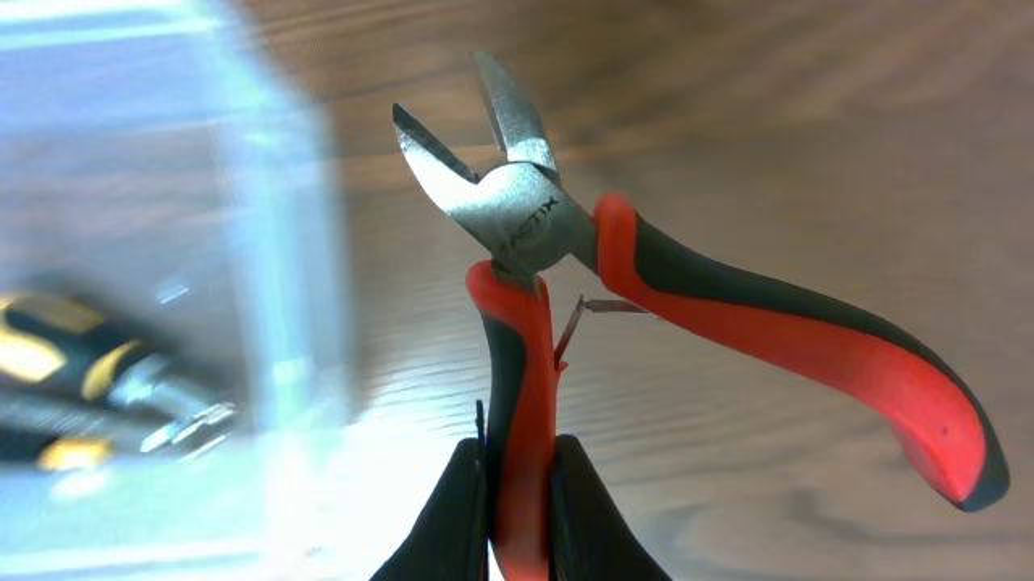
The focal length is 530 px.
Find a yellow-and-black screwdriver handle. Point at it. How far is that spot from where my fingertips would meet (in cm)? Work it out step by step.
Where the fingertips would meet: pixel (511, 480), depth ≈ 9.5 cm
Yellow-and-black screwdriver handle: pixel (70, 352), depth ≈ 26.1 cm
Ahead = object depth - fingertip depth = 26.1 - 9.5 = 16.6 cm
Right of the fingertips ≈ -22.2 cm
Down from the fingertips ≈ -0.2 cm
Straight-line distance = sqrt(ahead^2 + right^2 + down^2) = sqrt(16.6^2 + (-22.2)^2 + (-0.2)^2) = 27.7 cm
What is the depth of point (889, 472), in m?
0.260
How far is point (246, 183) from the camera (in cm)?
25.3
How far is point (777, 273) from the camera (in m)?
0.252
